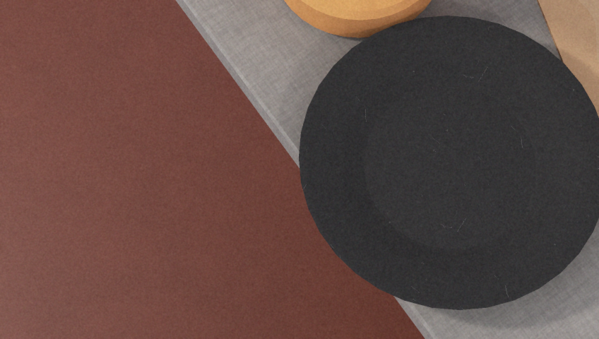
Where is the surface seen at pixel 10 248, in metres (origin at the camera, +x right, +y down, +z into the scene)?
(-0.387, 0.106, 1.565)

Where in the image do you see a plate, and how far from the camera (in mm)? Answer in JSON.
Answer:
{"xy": [452, 162], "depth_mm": 727}

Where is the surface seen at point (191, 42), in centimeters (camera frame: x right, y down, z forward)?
(-15.4, -18.0, 165.2)

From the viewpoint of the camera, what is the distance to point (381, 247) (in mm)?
704

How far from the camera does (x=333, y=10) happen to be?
72.7 centimetres

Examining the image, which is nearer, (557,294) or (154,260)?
(557,294)

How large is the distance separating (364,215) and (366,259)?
0.031 metres

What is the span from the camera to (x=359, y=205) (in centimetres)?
71.5

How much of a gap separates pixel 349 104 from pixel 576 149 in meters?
0.143

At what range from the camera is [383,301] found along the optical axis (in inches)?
60.59

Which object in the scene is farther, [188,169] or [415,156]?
[188,169]

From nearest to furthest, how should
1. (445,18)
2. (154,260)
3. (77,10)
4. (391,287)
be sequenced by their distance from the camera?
1. (391,287)
2. (445,18)
3. (154,260)
4. (77,10)

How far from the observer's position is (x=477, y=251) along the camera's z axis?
709 millimetres

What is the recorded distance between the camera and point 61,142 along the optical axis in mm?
1609

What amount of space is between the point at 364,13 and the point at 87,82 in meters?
0.971

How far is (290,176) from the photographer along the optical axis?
1.592 metres

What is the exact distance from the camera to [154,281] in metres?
1.550

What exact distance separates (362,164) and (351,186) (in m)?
0.018
